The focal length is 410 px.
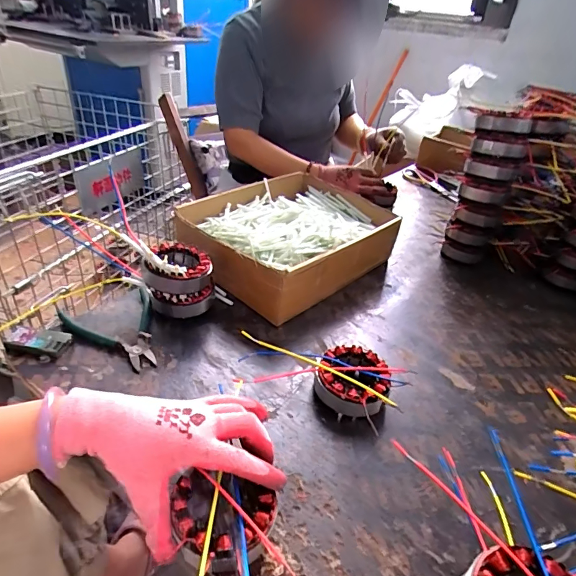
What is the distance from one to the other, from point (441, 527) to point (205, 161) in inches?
43.83

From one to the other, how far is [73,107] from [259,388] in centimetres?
150.1

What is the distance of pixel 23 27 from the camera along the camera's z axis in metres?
1.736

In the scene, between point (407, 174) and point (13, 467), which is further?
point (407, 174)

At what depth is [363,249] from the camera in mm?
645

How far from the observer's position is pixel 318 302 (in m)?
0.621

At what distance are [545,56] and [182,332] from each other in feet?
5.842

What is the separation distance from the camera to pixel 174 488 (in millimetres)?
344

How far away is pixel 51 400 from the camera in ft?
1.077

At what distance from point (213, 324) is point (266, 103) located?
62.5cm

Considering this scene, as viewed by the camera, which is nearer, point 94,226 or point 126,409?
point 126,409

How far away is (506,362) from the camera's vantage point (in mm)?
568

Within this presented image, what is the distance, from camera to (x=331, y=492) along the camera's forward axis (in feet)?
1.287

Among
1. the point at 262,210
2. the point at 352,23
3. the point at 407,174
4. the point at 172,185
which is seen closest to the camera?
the point at 262,210

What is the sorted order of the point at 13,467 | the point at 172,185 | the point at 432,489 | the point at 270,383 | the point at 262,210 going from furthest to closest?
the point at 172,185
the point at 262,210
the point at 270,383
the point at 432,489
the point at 13,467

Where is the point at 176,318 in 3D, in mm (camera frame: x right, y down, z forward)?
(-150, 40, 555)

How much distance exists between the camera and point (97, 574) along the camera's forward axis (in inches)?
20.60

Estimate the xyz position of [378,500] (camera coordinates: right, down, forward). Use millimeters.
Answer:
(85, 199, 387)

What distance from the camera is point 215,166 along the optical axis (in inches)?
48.56

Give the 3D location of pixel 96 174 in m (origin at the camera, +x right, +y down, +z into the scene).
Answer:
(-0.482, -0.285, 1.039)

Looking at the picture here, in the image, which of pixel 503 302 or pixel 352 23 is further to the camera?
pixel 352 23

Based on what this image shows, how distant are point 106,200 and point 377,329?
0.850 metres

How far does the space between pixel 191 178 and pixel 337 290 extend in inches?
37.66
